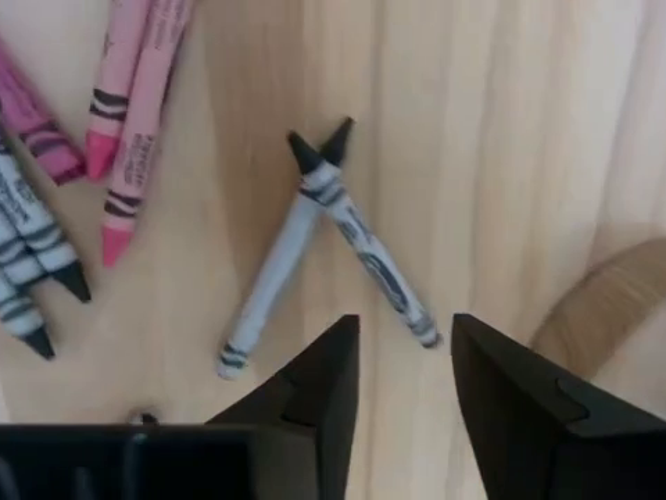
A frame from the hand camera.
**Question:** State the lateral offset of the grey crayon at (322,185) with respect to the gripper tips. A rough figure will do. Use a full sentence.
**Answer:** The side offset from the fingertips to the grey crayon at (322,185) works out to 24 millimeters to the left.

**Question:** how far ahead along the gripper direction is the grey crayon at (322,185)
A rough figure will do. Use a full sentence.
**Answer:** Along the gripper's pointing direction, the grey crayon at (322,185) lies ahead of the fingertips by 34 millimeters.

